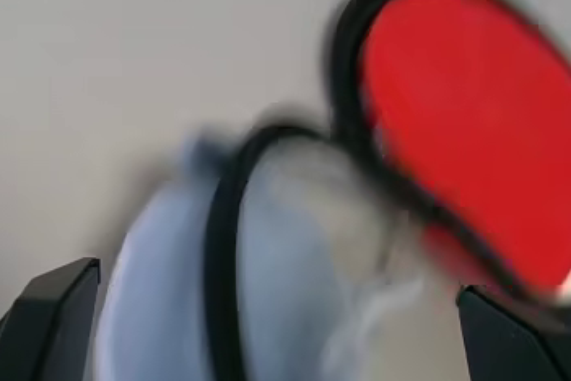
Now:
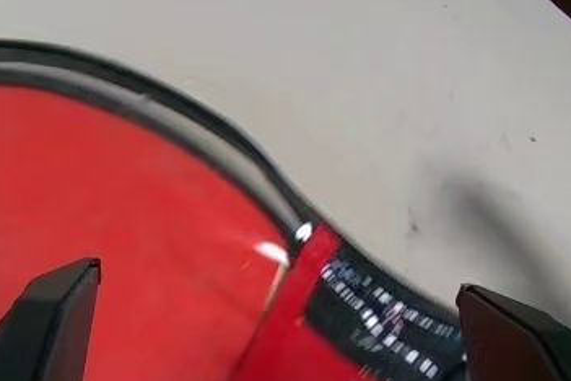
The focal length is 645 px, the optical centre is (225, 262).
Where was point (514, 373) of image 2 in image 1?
on the gripper
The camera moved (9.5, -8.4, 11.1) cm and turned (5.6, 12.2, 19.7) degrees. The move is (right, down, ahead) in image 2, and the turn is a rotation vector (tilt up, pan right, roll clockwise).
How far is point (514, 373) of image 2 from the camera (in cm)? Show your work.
In image 1: it moves with the camera, so can't triangulate
Depth ≈ 10.6 cm
